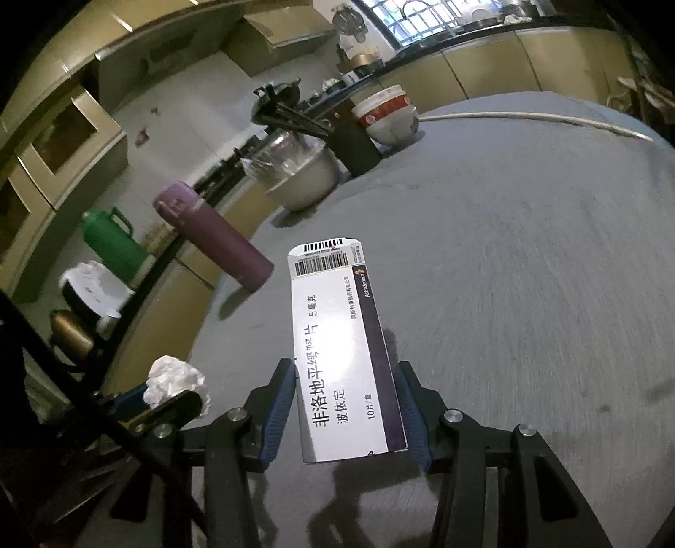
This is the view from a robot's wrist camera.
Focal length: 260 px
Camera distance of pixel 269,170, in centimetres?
44.3 centimetres
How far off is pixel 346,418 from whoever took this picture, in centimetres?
10.0 centimetres
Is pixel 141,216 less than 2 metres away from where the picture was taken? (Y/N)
Y
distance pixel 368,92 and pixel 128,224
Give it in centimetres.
127.6 centimetres
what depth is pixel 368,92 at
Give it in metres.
1.055 metres
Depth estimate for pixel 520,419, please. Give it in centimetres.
10.1 centimetres
